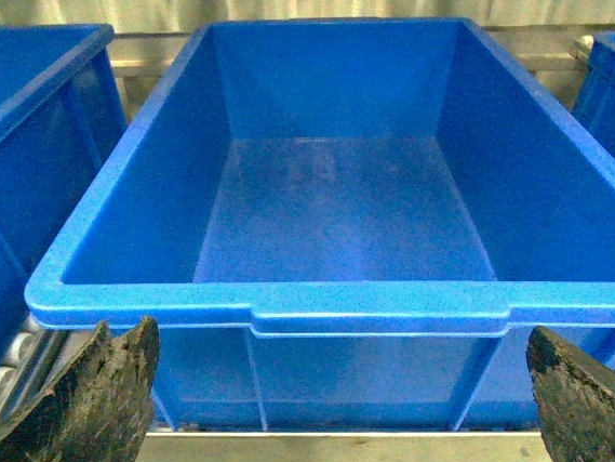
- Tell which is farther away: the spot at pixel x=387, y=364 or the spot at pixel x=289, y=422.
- the spot at pixel x=289, y=422
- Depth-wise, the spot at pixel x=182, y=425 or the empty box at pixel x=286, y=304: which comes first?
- the empty box at pixel x=286, y=304
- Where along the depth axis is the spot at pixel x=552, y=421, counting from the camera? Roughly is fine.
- around 9 cm
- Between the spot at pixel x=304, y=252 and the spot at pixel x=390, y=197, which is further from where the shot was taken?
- the spot at pixel x=390, y=197
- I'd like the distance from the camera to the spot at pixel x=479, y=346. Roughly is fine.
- around 23 cm
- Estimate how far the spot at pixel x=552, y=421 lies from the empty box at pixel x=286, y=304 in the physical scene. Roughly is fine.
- around 12 cm
